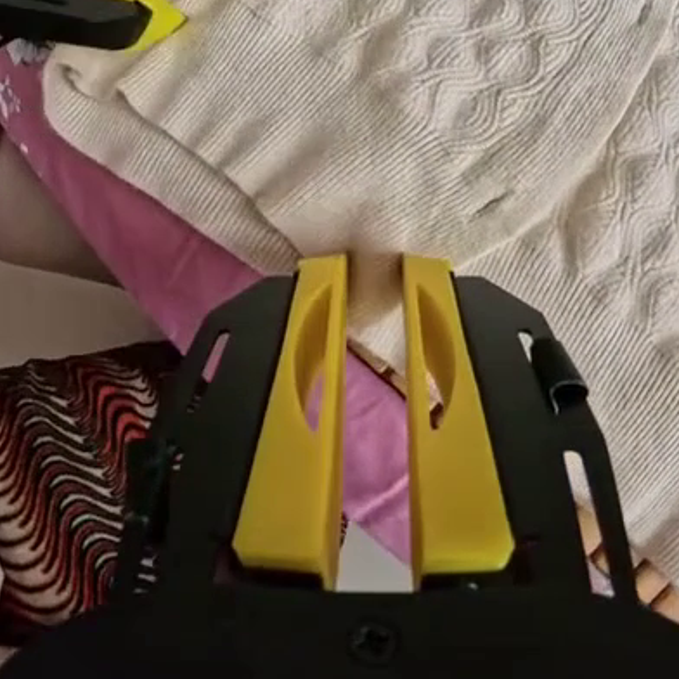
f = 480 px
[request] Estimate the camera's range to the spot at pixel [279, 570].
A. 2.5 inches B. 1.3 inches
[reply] A. 2.5 inches
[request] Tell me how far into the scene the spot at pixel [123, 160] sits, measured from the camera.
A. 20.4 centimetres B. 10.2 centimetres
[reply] A. 20.4 centimetres
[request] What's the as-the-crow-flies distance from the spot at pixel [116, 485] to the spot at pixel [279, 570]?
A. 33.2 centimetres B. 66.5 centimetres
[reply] A. 33.2 centimetres
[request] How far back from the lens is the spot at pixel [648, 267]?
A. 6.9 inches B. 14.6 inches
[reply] A. 6.9 inches
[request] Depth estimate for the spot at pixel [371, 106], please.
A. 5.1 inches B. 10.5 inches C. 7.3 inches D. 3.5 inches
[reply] C. 7.3 inches
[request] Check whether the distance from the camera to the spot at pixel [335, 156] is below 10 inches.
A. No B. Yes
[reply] B. Yes
